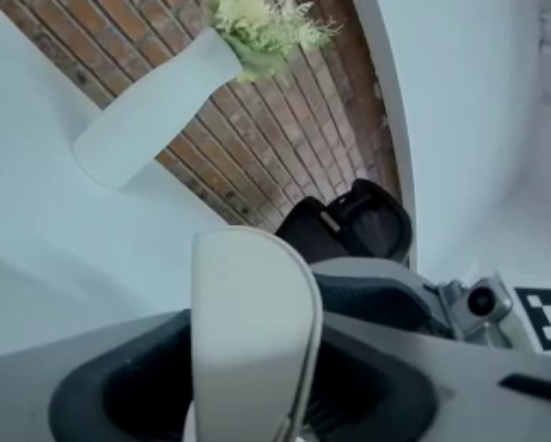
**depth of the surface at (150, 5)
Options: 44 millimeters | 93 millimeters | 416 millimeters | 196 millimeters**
416 millimeters

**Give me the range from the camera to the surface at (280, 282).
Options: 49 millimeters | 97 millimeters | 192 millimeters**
97 millimeters

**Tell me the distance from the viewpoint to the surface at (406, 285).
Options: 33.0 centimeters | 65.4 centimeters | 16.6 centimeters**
16.6 centimeters

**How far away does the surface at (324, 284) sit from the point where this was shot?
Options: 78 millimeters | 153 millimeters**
153 millimeters

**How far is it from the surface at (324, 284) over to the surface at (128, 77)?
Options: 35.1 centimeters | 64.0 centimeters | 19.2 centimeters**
64.0 centimeters

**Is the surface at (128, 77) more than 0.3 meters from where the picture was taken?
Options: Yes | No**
Yes

